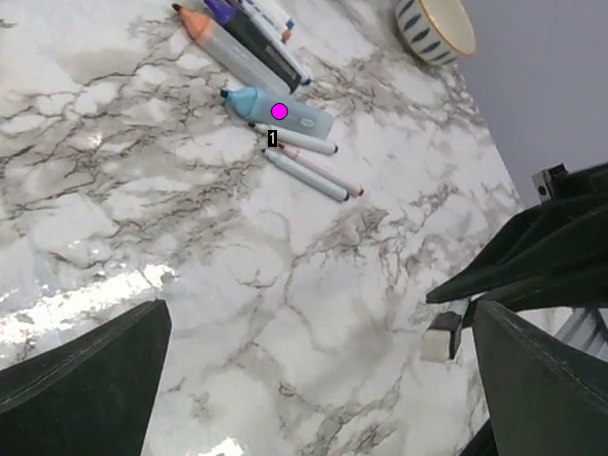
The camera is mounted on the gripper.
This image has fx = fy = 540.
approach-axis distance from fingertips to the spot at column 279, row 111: 0.257 m
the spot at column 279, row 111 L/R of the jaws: left
